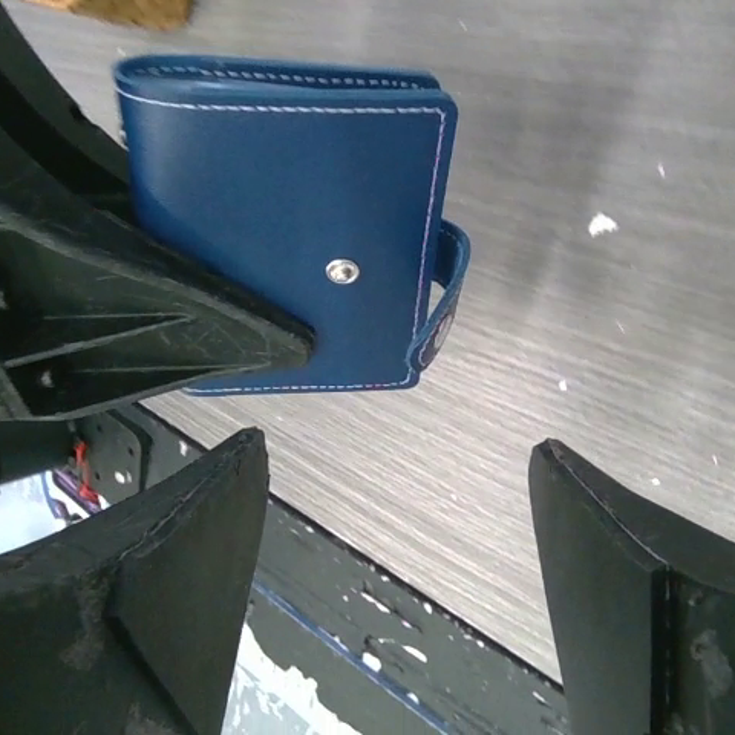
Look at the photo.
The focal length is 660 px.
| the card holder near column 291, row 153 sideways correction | left 0.024 m |
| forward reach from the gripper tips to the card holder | 0.052 m |
